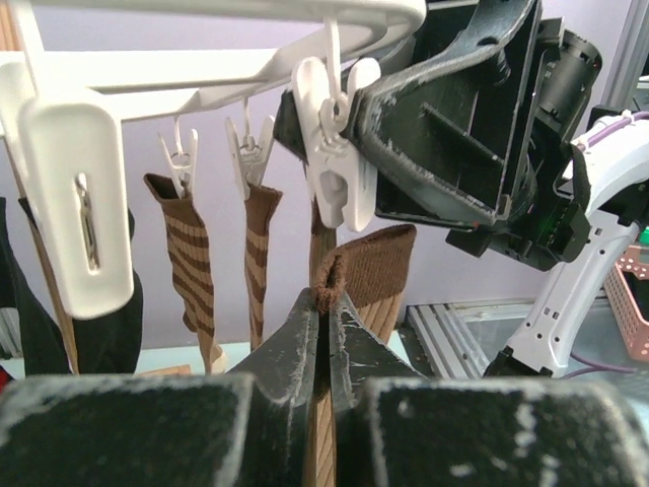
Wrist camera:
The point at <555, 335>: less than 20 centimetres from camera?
Nope

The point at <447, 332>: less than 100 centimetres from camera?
Yep

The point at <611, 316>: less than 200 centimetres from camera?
Yep

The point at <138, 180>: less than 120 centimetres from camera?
Yep

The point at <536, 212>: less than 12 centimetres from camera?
Nope

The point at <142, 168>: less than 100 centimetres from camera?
Yep

